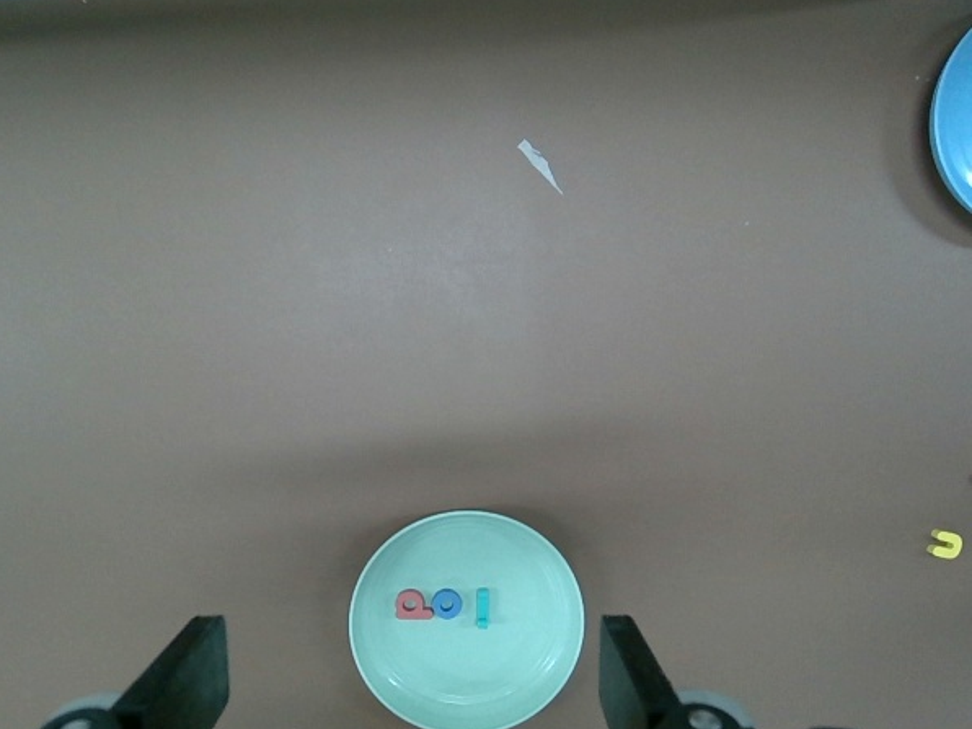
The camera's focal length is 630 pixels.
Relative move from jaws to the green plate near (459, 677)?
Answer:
Right: 1.3 centimeters; down: 22.5 centimeters; forward: 37.3 centimeters.
